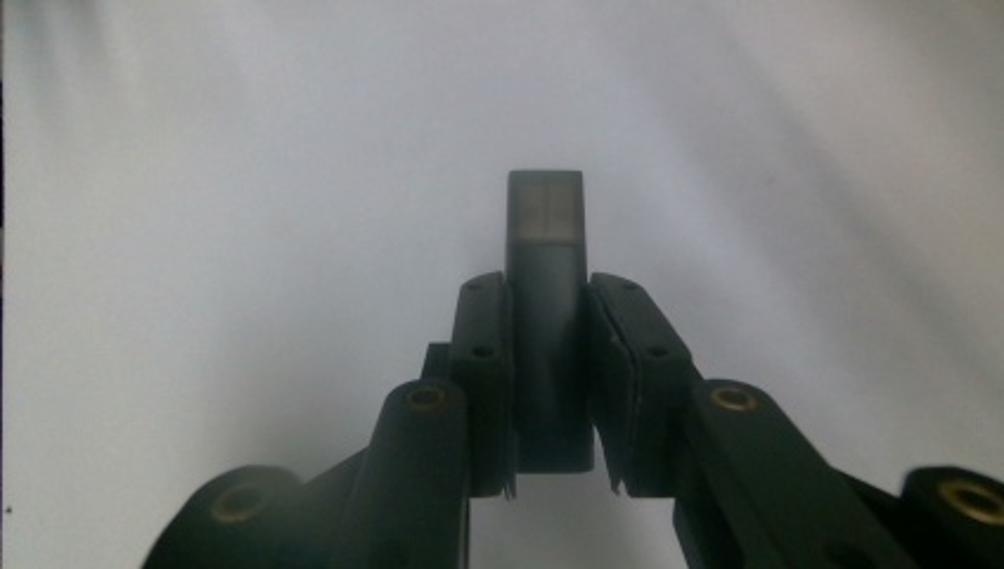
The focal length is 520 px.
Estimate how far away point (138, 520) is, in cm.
14.7
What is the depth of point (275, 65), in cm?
20.0
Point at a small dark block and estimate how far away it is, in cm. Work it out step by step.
Position in the image: (545, 321)
Opposite edges: (543, 170), (554, 473)
Span in pixels = sqrt((554 - 543)^2 + (473 - 170)^2) = 303 px
True span: about 6.4 cm
Distance from the camera = focal length * true span / span in pixels = 520 * 6.4 / 303 = 11.0 cm
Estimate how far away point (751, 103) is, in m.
0.168
